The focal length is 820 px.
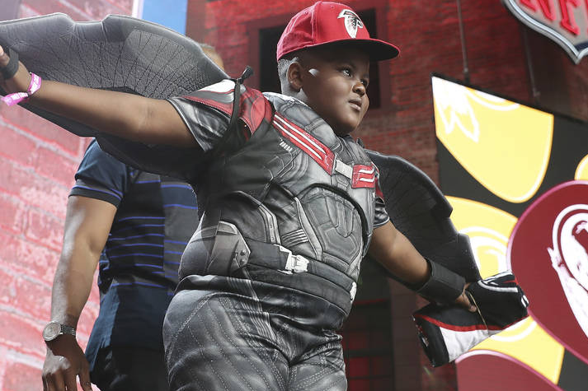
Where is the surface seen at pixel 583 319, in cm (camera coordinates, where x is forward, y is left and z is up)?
(546, -195, -84)

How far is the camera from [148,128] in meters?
1.43

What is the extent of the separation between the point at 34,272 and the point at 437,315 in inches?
131

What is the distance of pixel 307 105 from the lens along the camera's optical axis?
5.74 ft

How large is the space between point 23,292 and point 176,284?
2.88 meters

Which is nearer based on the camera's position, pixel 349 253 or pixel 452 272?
pixel 349 253

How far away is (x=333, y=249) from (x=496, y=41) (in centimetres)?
796

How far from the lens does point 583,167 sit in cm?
610

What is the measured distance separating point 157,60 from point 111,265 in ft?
2.32

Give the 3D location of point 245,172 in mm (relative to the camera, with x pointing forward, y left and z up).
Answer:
(1542, 91, 43)

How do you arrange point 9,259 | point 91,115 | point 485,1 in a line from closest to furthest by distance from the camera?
point 91,115, point 9,259, point 485,1

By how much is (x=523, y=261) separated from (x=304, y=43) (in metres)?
4.05

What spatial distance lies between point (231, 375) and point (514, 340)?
4107mm

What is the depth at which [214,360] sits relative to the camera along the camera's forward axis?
1410 millimetres

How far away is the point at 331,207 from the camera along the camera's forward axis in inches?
62.6

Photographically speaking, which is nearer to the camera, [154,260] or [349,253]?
[349,253]

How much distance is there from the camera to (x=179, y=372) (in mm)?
1432

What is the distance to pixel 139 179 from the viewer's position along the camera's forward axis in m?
2.17

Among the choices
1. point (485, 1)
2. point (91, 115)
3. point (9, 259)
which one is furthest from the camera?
point (485, 1)

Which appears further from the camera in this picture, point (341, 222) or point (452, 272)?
point (452, 272)

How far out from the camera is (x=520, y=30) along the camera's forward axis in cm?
882

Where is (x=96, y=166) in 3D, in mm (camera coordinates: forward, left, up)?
(2091, 497, 73)

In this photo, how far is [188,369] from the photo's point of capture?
1.42m
